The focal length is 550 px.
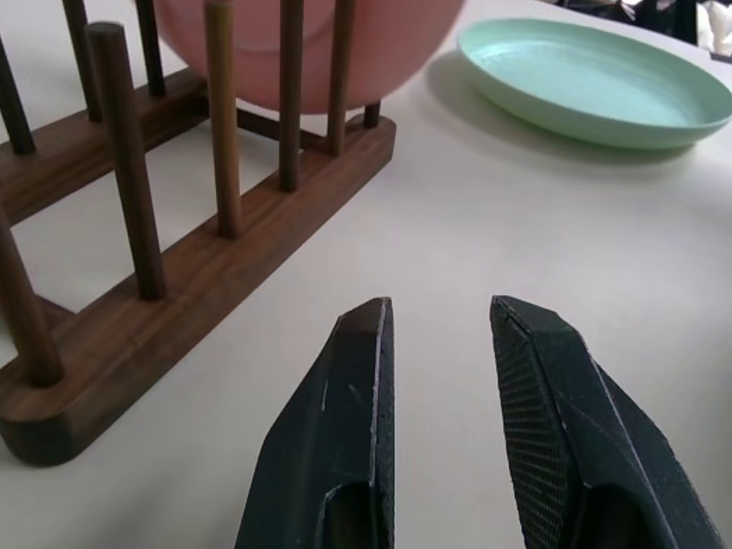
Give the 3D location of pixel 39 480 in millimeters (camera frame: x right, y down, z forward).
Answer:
(-83, 52, 143)

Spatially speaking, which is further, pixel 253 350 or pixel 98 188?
pixel 98 188

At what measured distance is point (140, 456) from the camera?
152 mm

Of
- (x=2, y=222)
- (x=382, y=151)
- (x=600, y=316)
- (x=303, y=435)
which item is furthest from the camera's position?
(x=382, y=151)

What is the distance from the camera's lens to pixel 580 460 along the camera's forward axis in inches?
2.38

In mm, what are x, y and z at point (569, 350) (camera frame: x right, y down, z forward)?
(28, 11, 75)

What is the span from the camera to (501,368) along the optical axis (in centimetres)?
9.5

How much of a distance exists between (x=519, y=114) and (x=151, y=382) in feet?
0.90

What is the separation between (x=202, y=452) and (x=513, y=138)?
0.860ft

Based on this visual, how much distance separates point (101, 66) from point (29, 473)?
0.10m

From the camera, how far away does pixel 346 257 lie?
0.749ft

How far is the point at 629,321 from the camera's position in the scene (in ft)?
0.72

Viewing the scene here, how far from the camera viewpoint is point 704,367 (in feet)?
0.67

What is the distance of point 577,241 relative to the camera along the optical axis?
0.26 meters

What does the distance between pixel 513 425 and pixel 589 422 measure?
0.070ft

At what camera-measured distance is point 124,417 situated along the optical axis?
0.16 metres

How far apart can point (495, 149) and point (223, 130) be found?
0.19 m

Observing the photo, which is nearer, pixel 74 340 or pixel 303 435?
pixel 303 435

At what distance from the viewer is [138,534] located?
13.6cm

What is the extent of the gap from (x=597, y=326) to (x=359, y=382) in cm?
16.8

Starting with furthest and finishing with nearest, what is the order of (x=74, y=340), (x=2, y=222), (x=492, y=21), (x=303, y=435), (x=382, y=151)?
1. (x=492, y=21)
2. (x=382, y=151)
3. (x=74, y=340)
4. (x=2, y=222)
5. (x=303, y=435)

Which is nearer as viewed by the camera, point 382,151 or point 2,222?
point 2,222

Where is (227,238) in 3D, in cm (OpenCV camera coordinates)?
(-5.0, -1.3, 20.4)
